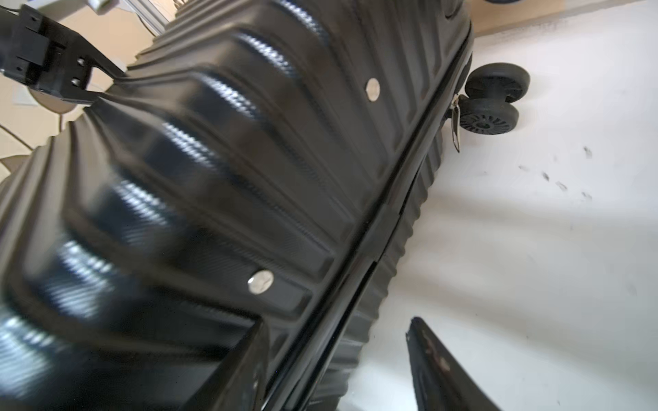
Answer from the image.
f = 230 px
true distance pixel column 273, row 26 to pixel column 236, row 248: 7.8 centimeters
Distance (pixel column 251, row 78, pixel column 148, row 143): 4.0 centimeters
pixel column 145, row 373 to pixel column 470, row 38 dist: 25.9 centimeters
pixel column 273, row 26 depth: 8.5 centimeters
